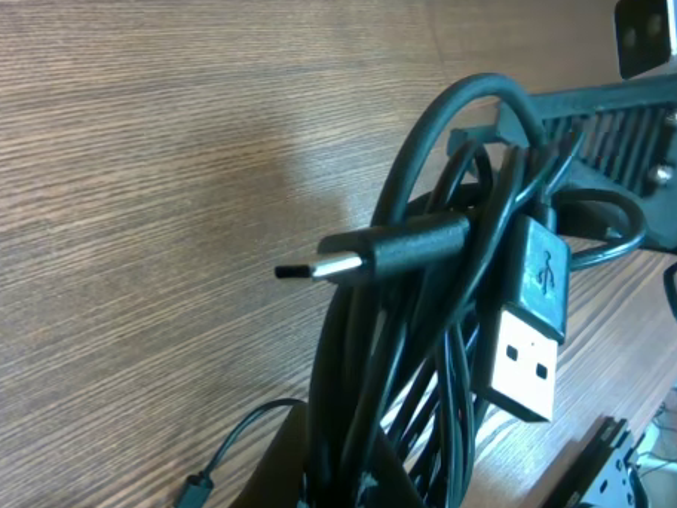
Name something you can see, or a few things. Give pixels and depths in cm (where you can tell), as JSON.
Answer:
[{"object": "USB-A plug", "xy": [527, 334]}, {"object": "USB-C plug", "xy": [373, 256], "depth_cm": 8.0}]

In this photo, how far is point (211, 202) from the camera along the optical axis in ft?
0.894

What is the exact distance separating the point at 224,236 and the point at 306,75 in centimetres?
12.9

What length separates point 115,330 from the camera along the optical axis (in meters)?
0.234

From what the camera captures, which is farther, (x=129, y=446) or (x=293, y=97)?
(x=293, y=97)

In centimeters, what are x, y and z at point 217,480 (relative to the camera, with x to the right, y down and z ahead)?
(-6.5, 12.1, 25.3)

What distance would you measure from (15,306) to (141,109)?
0.117 metres

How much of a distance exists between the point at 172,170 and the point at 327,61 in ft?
0.468

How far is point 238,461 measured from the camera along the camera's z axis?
0.261 metres

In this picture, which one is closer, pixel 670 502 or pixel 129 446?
pixel 129 446

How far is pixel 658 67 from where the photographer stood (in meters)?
0.226

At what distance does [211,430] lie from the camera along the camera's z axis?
0.255 meters

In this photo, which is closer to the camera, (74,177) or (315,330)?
(74,177)

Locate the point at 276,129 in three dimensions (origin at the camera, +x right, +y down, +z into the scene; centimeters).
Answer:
(-3.9, -7.8, 30.5)

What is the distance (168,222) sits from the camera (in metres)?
0.257

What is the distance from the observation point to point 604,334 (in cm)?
52.3

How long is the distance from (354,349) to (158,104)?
0.226 meters

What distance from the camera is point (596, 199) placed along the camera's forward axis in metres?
0.177
